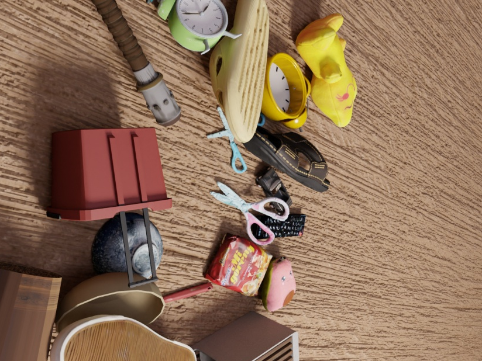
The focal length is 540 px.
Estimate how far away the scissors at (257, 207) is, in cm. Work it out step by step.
Edges: (217, 181), (281, 221)
True span parallel to the image plane ≈ 13.6 cm
Apparent span = √((281 - 217)² + (221 - 181)²) = 75 px
Depth = focal length · true span / apparent span = 540 · 13.6 / 75 = 97.9 cm
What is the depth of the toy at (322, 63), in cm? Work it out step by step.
Edges: (319, 19), (340, 127)
True span parallel to the image plane ≈ 20.7 cm
Apparent span = √((340 - 319)² + (127 - 19)²) = 110 px
Depth = focal length · true span / apparent span = 540 · 20.7 / 110 = 101.6 cm
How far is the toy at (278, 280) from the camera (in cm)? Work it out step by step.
Edges: (288, 259), (268, 311)
True span parallel to the image plane ≈ 11.2 cm
Apparent span = √((288 - 268)² + (311 - 259)²) = 56 px
Depth = focal length · true span / apparent span = 540 · 11.2 / 56 = 108.0 cm
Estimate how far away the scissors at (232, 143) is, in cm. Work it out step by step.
Edges: (217, 107), (245, 171)
True span parallel to the image plane ≈ 12.2 cm
Apparent span = √((245 - 217)² + (171 - 107)²) = 70 px
Depth = focal length · true span / apparent span = 540 · 12.2 / 70 = 94.1 cm
